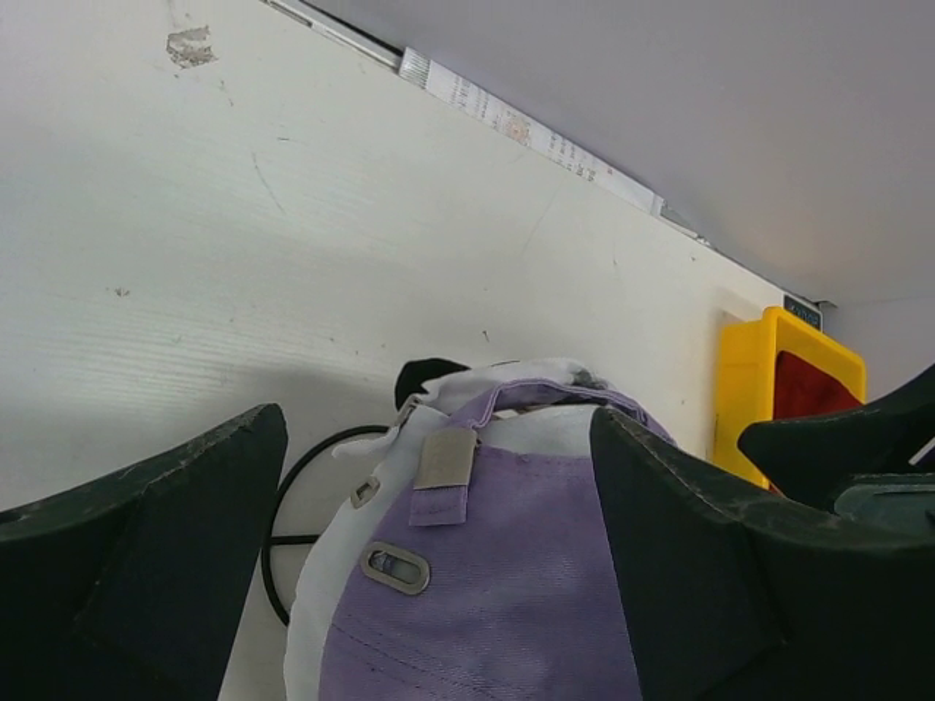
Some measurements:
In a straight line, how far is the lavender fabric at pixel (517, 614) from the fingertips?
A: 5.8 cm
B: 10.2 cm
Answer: A
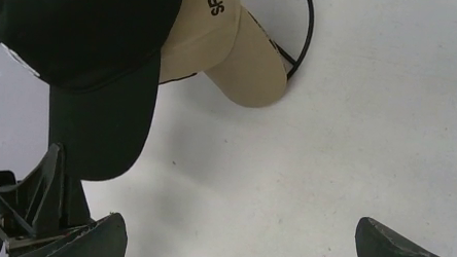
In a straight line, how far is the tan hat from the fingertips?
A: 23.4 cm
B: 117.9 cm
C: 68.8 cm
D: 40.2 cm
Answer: A
